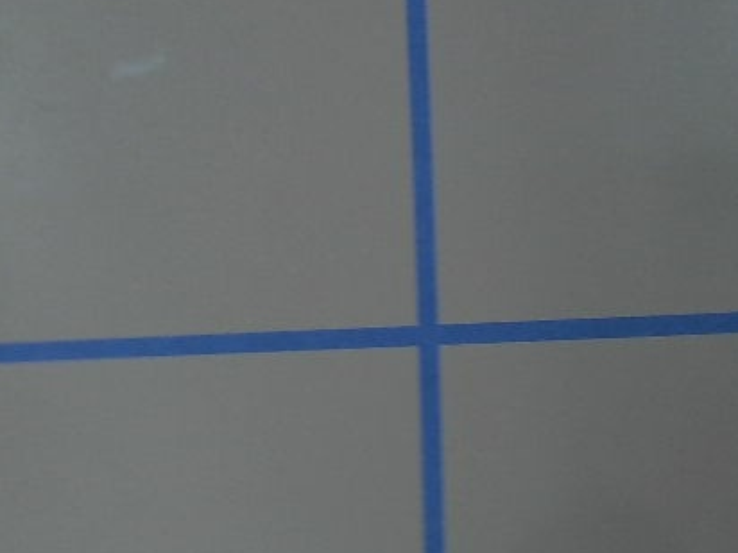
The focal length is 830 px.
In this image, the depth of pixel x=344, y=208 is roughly 40.4 centimetres.
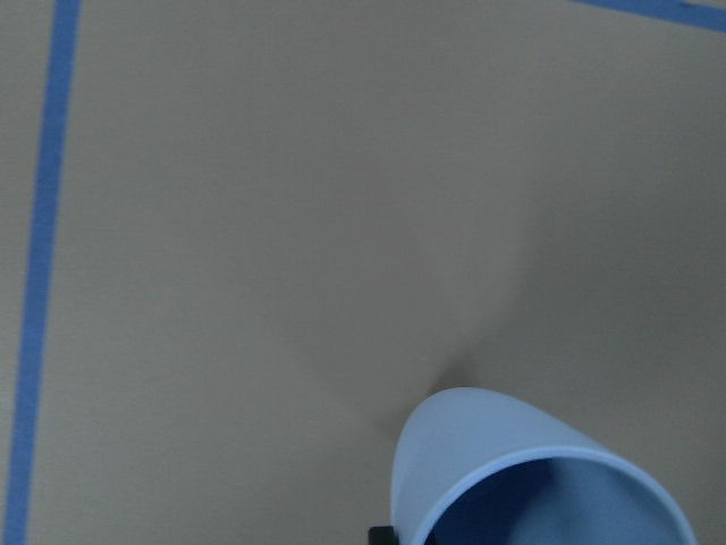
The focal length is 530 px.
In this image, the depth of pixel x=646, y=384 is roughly 26.0 centimetres.
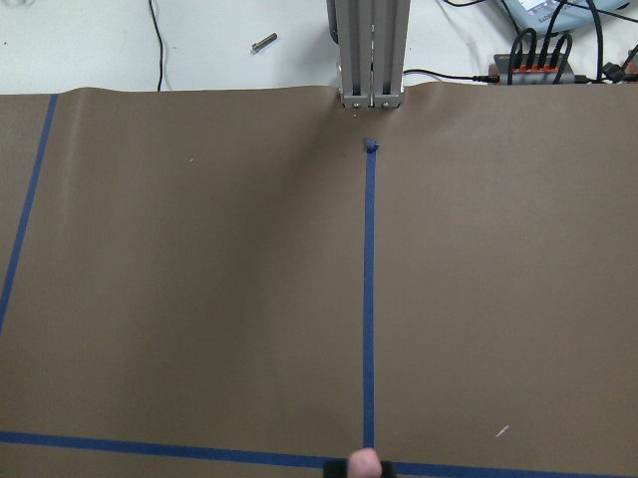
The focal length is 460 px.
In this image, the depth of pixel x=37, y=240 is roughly 52.5 centimetres.
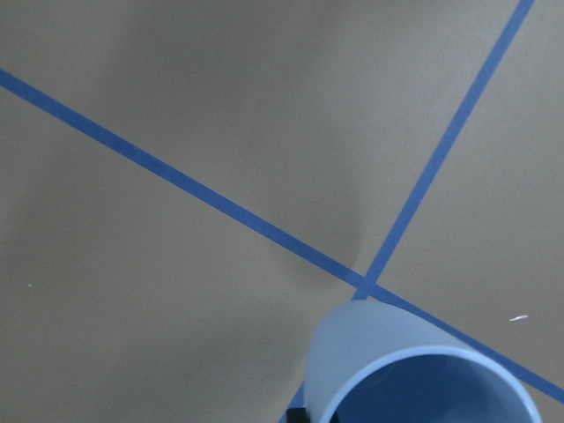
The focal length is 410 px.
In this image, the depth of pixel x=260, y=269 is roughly 29.5 centimetres.
